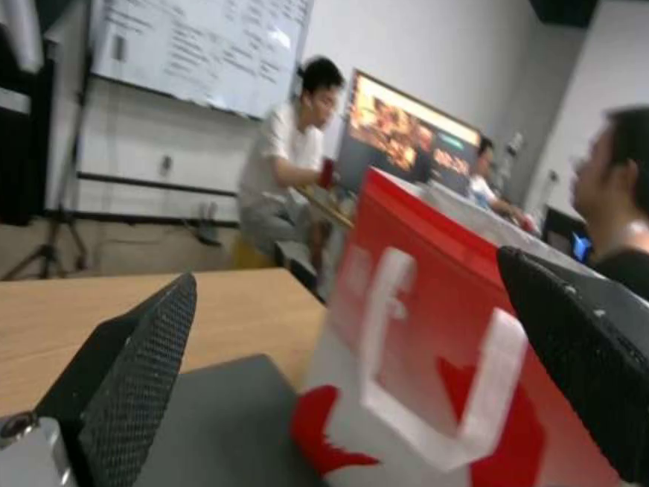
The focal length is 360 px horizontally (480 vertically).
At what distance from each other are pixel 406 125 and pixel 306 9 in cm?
162.1

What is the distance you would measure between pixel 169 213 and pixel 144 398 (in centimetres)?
290.2

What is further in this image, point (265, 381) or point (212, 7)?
point (212, 7)

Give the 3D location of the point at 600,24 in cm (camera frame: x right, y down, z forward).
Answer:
(325.1, -193.5, 430.3)

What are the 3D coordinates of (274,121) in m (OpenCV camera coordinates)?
(-0.246, -0.449, 1.763)

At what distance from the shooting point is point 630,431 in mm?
73

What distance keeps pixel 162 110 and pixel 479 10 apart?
3564 mm

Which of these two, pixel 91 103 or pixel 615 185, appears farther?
pixel 91 103

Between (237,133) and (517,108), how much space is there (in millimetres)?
4089

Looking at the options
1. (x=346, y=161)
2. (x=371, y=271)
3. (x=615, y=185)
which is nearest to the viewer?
(x=371, y=271)

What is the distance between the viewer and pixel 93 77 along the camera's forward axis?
202.2 cm

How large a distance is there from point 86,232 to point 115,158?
0.41 meters

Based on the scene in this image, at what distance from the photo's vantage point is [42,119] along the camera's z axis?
2.05 meters

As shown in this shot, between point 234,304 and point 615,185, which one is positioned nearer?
point 234,304

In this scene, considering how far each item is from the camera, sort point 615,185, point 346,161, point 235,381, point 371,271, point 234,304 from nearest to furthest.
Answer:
point 371,271, point 235,381, point 234,304, point 615,185, point 346,161

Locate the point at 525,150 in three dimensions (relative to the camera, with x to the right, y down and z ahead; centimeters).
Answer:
(272.9, -94.5, 497.4)

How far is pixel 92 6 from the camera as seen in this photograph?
6.140 ft

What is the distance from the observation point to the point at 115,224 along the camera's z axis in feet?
8.11

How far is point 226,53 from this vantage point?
2414 mm

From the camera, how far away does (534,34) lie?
16.098 ft

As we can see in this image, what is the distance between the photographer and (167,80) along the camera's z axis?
2.23 metres

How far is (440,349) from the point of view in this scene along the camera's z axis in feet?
1.07

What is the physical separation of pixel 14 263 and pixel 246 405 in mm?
1947
